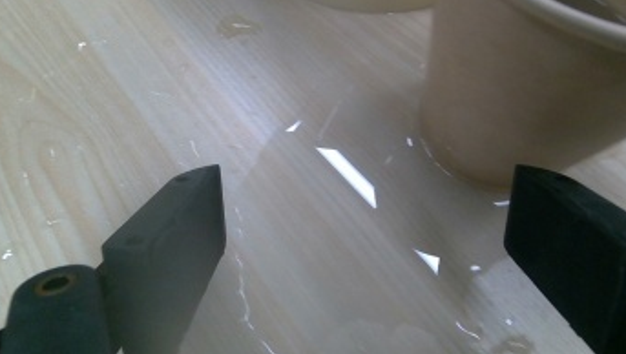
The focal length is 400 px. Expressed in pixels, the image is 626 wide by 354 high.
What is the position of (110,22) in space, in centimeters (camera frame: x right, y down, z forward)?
(-8.9, -6.8, 17.5)

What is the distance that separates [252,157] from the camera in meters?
0.14

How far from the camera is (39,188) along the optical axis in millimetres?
146

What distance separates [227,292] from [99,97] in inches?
3.73

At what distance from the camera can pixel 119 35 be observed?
0.562ft

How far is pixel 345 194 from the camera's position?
0.14 metres

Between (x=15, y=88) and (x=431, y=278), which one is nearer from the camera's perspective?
(x=431, y=278)

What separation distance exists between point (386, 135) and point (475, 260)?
0.05m

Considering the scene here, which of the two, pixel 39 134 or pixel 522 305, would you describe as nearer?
pixel 522 305

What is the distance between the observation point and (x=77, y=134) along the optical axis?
154 mm

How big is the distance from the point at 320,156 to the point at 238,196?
1.26 inches

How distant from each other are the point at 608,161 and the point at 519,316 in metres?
0.07

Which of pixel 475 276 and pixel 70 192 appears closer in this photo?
pixel 475 276

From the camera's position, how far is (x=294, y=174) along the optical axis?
0.14 m

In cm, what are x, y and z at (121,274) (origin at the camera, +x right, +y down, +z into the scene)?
(-2.9, 1.5, 6.2)

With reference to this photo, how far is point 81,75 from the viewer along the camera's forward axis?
0.16m

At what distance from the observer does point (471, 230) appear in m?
0.13
